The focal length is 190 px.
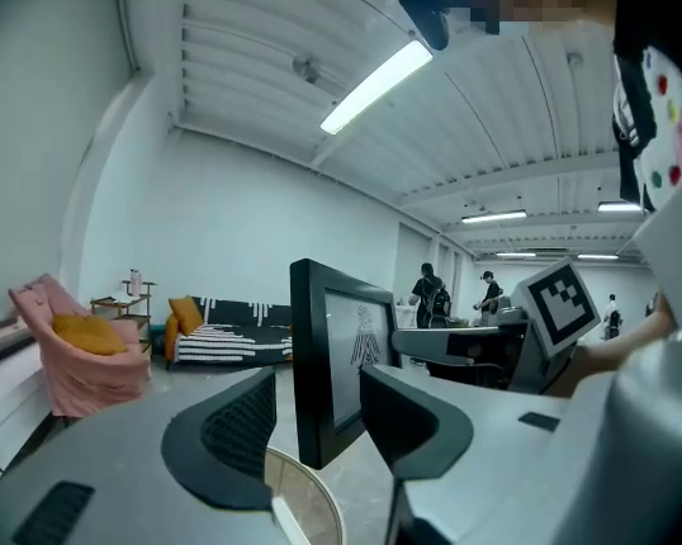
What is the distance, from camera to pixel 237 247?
2.146 m

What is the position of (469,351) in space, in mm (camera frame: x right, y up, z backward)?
(110, -66, -141)

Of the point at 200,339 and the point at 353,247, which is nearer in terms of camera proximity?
the point at 200,339

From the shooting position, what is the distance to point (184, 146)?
1672mm

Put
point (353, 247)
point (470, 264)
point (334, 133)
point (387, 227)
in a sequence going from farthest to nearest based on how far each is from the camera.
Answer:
point (470, 264)
point (387, 227)
point (353, 247)
point (334, 133)

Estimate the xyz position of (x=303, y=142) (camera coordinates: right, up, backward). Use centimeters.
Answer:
(-48.5, 180.1, -231.2)

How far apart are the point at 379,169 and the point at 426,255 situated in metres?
2.630

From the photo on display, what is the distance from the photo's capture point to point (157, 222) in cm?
157.0

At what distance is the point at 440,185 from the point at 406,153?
96.8 centimetres

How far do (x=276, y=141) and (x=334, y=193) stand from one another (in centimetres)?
115.6

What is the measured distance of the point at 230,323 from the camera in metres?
2.010

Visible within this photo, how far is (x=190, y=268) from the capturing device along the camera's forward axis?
182.1 centimetres

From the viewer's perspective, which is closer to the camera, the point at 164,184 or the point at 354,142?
the point at 164,184

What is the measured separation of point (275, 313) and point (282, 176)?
1.901 m

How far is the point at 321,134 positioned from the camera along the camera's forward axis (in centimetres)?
215.2

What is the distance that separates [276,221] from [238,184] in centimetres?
69.5

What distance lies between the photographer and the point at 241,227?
7.101 feet

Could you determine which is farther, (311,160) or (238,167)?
(311,160)

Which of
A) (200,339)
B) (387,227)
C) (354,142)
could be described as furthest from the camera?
(387,227)

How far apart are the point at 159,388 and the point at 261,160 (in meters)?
2.823

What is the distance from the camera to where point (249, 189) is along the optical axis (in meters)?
2.202

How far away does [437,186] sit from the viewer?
114.72 inches

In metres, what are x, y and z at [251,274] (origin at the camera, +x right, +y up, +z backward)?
(-1.125, -0.022, -2.252)
